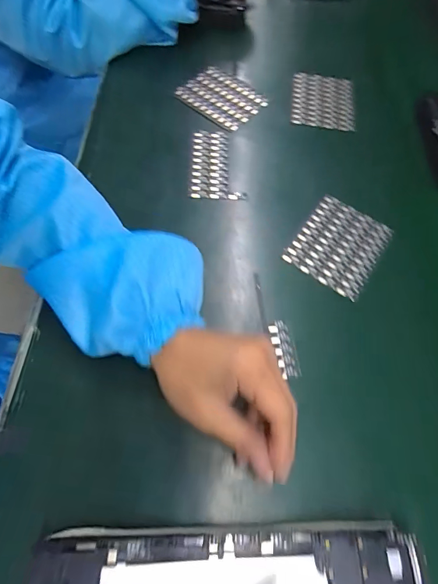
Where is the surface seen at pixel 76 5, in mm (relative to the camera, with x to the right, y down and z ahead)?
(-173, -348, 422)

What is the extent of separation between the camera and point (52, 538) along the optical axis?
0.249 m

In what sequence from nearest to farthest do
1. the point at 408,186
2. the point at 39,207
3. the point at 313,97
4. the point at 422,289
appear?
the point at 39,207, the point at 422,289, the point at 408,186, the point at 313,97

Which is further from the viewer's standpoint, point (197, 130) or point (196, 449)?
point (197, 130)

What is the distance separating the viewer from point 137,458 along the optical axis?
11.49 inches

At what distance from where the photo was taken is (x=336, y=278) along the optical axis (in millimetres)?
350

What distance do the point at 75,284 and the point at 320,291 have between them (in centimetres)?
21.5

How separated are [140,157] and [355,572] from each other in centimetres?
40.2

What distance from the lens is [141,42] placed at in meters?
0.487

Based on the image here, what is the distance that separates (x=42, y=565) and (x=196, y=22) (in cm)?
58.5

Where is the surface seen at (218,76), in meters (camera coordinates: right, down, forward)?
(-0.001, -0.284, 0.460)

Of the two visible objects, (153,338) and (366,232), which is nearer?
(153,338)

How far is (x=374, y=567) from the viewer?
9.55 inches

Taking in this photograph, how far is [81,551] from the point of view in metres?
0.242

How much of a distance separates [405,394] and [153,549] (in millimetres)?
237

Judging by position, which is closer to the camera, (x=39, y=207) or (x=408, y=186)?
(x=39, y=207)

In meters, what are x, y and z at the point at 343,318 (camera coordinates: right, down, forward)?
(0.116, 0.023, 0.340)

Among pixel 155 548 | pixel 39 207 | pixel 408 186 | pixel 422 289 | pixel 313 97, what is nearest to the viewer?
pixel 155 548

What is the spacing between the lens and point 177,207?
1.227 ft

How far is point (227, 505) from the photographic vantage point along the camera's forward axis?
11.22 inches

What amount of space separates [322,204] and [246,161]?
99mm

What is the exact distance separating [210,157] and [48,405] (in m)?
0.294

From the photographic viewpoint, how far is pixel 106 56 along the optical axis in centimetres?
45.2
